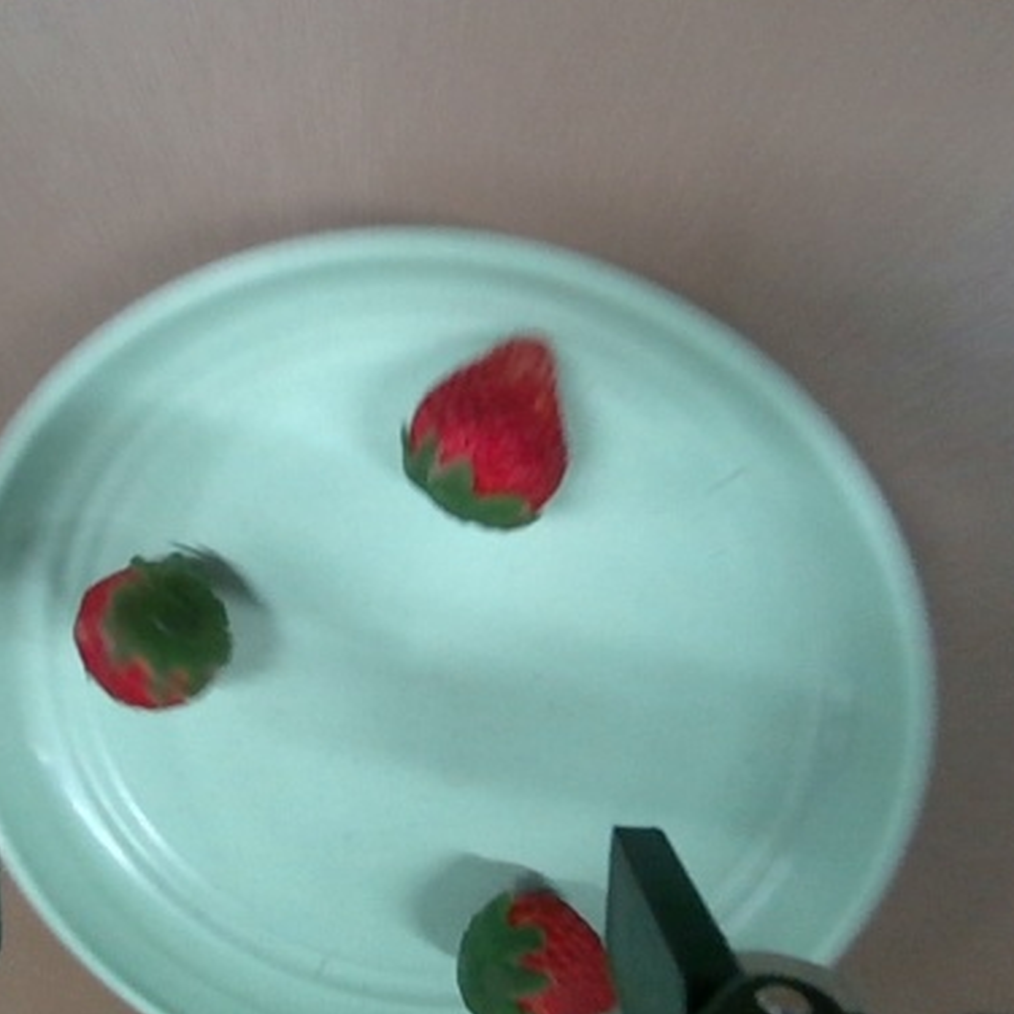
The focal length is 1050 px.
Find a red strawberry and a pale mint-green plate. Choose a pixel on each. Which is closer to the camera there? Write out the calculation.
Red strawberry: pixel (485, 439), depth: about 19.2 cm
Pale mint-green plate: pixel (690, 655), depth: about 22.3 cm
Compare the depths: 19.2 < 22.3
Closer: red strawberry
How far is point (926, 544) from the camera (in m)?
0.215
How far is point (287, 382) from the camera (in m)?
0.216
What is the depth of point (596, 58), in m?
0.197
